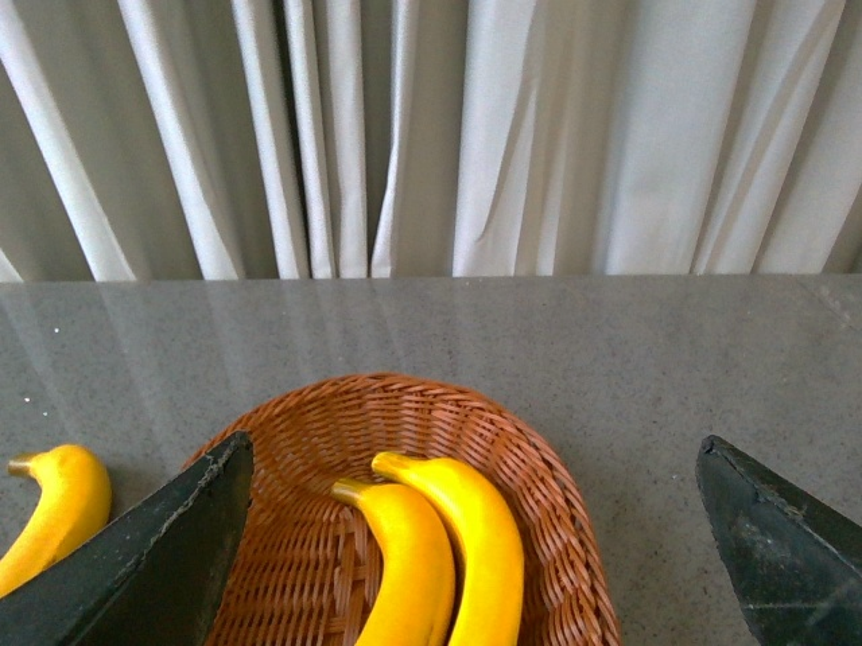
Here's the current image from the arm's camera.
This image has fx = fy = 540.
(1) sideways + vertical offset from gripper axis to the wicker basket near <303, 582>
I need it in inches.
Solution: Left by 3.3 in, then down by 8.6 in
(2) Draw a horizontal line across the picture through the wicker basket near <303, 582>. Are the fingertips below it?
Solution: No
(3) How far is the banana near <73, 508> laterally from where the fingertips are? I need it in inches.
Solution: Left by 9.2 in
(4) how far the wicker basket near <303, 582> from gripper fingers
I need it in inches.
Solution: 10.4 in
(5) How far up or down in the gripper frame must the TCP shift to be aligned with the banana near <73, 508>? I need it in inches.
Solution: Down by 7.7 in
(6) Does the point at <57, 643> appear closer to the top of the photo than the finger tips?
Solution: No
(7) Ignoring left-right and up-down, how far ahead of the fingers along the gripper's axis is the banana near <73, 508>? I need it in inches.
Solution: 6.2 in
